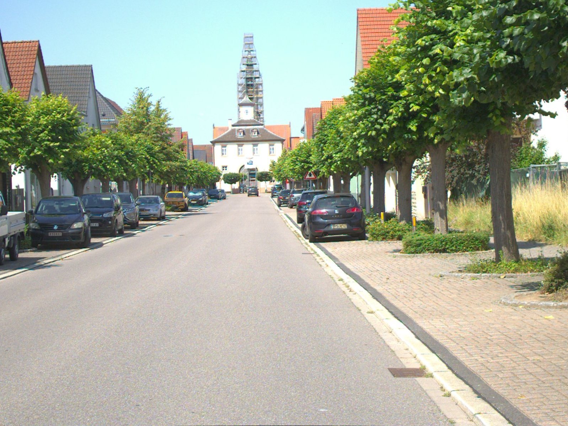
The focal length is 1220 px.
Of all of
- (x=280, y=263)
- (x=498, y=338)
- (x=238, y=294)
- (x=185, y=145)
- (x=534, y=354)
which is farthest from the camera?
(x=185, y=145)

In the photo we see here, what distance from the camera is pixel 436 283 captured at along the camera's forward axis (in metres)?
18.8

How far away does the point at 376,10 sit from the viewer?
253ft

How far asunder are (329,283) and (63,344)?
8.27 metres

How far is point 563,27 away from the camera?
41.5 ft

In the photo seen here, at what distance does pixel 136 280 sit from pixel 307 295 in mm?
4414

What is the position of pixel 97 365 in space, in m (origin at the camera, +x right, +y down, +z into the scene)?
(-1.65, 1.34, 10.74)

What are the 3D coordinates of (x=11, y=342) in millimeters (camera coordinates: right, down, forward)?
(-2867, 1353, 12789)

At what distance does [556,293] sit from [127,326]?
217 inches

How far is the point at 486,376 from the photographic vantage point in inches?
390

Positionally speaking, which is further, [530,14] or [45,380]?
[530,14]

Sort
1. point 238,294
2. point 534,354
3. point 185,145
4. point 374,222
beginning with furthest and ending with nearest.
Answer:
point 185,145
point 374,222
point 238,294
point 534,354

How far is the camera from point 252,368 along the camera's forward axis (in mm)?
10520

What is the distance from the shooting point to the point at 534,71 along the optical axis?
49.7 ft

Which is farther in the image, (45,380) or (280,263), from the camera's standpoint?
(280,263)

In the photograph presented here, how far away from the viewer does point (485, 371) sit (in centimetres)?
1011

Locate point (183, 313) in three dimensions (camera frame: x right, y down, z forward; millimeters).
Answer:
(-1270, 1261, 15306)

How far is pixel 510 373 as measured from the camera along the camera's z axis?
32.1ft

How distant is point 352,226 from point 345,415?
28.0m

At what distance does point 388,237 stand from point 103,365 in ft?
76.6

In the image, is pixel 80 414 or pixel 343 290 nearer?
pixel 80 414

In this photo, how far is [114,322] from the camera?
14.3m

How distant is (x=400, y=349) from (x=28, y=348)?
3763 mm
